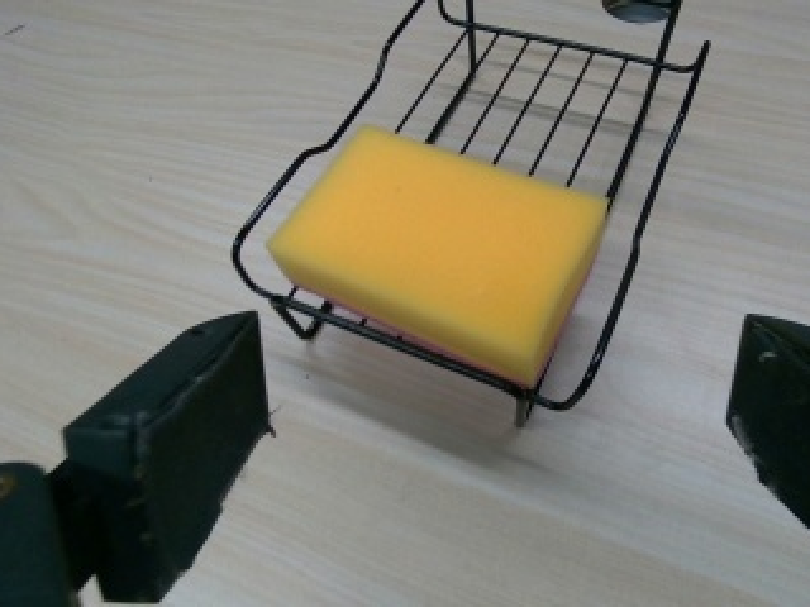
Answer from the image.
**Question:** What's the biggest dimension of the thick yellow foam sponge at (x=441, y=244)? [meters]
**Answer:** 0.108 m.

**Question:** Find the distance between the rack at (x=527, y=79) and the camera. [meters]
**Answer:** 0.332 m.

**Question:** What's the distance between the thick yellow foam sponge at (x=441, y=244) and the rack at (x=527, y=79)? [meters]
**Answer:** 0.184 m.

